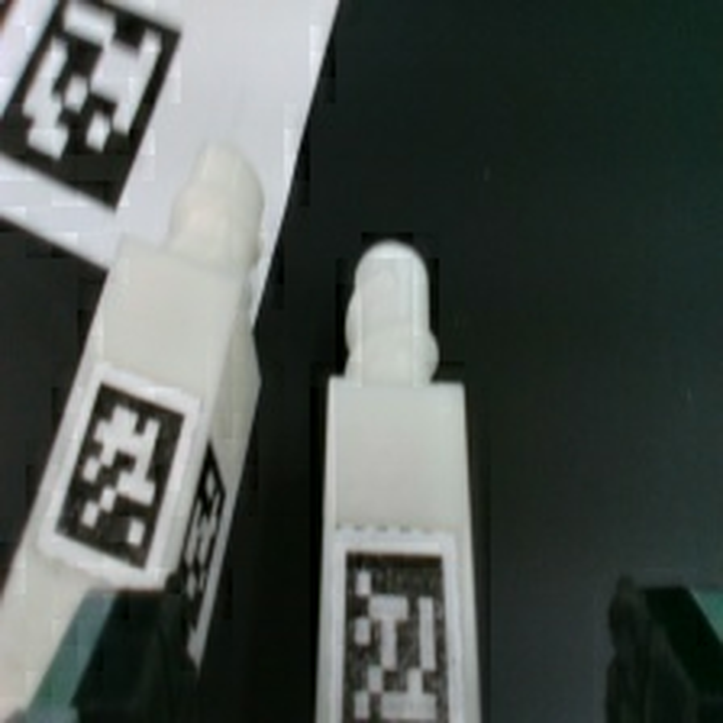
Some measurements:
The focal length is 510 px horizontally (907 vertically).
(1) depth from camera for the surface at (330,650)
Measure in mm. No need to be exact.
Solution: 97 millimetres
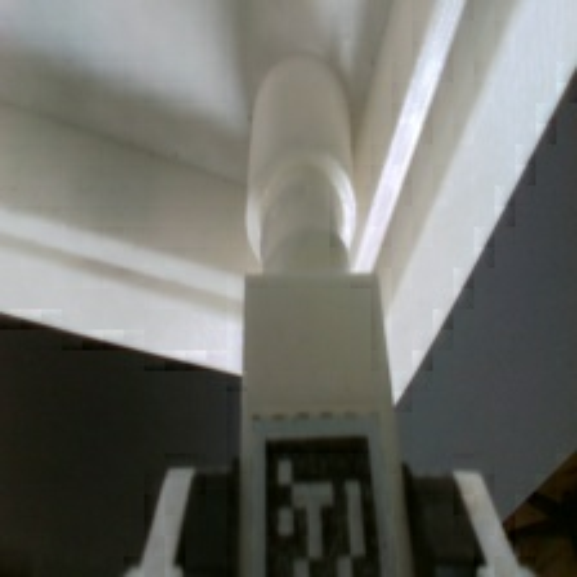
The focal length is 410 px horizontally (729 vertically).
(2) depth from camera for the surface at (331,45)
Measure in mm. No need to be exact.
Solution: 123 millimetres
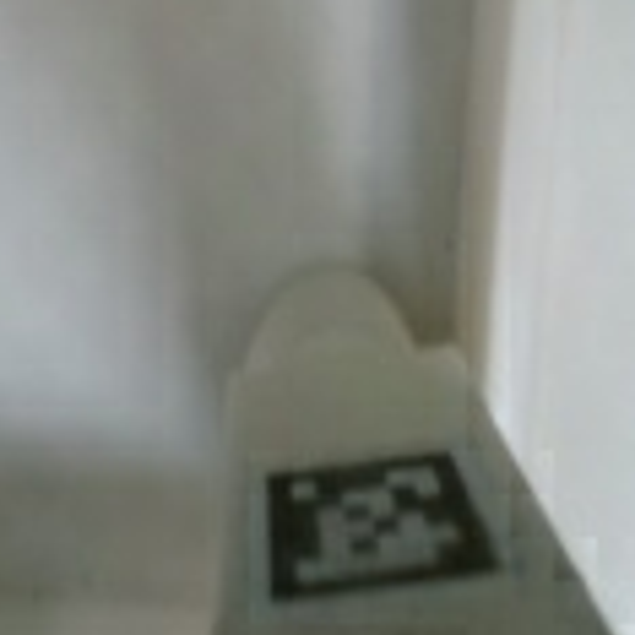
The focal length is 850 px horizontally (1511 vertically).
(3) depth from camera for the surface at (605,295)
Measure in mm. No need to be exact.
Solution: 120 millimetres
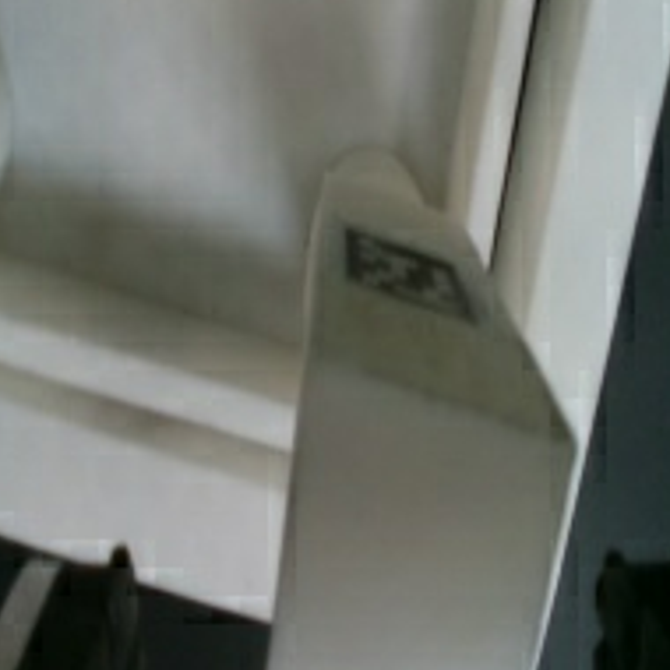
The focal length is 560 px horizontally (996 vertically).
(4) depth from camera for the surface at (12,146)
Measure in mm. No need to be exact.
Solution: 147 millimetres
